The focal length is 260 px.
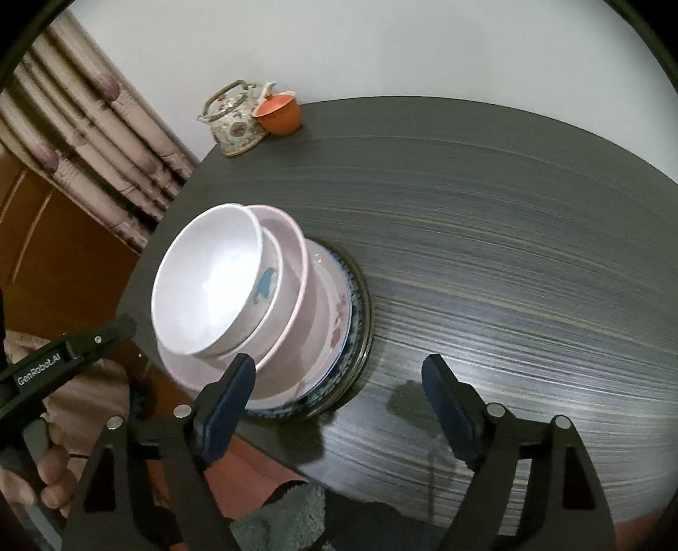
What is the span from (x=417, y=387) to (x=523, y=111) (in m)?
0.518

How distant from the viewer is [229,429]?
8.7 centimetres

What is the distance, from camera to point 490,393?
0.190 meters

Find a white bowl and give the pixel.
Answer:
(208, 279)

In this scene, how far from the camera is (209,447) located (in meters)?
0.070

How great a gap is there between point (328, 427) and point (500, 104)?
57.0 cm

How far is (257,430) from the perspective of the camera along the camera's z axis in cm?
24.3

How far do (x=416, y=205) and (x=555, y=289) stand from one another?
192mm

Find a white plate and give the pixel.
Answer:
(331, 339)

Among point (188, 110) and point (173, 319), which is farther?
point (188, 110)

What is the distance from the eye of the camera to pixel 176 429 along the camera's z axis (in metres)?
0.069

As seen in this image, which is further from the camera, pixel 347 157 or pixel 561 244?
pixel 347 157

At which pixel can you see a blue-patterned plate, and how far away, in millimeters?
[360,313], 251 millimeters

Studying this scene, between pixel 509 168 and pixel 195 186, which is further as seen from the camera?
pixel 195 186

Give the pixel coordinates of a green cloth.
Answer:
[284, 517]

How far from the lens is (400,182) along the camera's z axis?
31.9 cm

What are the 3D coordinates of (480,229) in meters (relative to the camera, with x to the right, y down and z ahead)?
(0.159, -0.067, 0.259)

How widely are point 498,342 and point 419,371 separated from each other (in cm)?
8.0

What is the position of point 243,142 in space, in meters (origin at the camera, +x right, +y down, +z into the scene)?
(-0.203, -0.311, 0.467)

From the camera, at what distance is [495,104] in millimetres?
327

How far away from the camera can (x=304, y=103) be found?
495 mm
